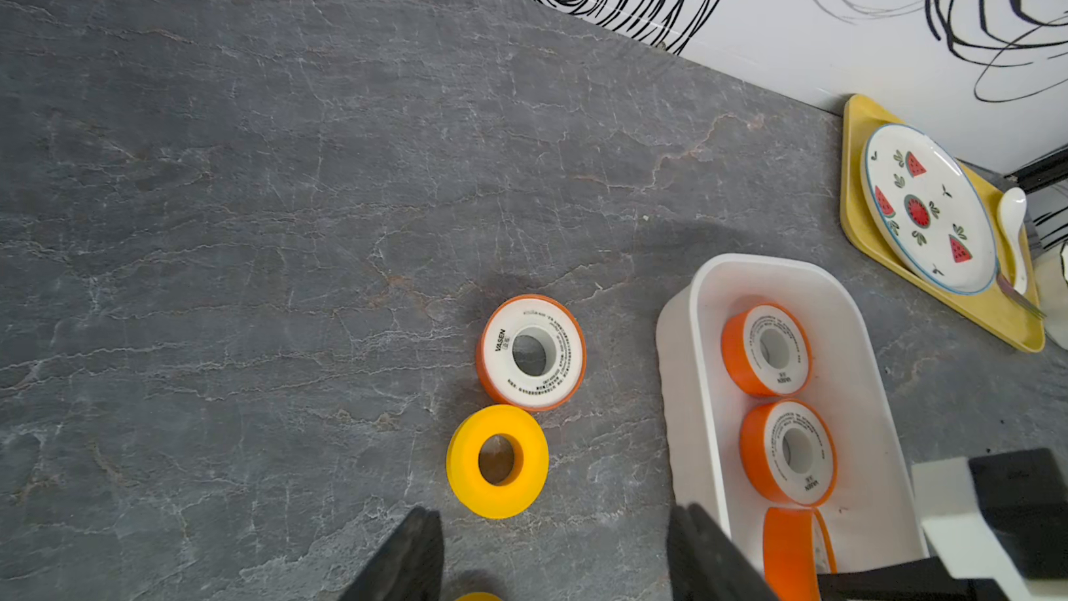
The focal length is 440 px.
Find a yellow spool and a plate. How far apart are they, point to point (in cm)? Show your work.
Yellow spool: pixel (495, 501), depth ≈ 24.7 cm
Plate: pixel (935, 228), depth ≈ 51.7 cm
Gap in the image plane ≈ 51.2 cm
Depth gap = 51.7 − 24.7 = 27.0 cm
Distance = √(gap in the image plane² + depth gap²) = √(51.2² + 27.0²) = 57.9 cm
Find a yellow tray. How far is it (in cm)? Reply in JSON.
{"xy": [987, 308], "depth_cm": 51.1}
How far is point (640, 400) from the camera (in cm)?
32.5
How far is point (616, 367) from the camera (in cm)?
32.8
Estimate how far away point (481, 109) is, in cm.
36.1
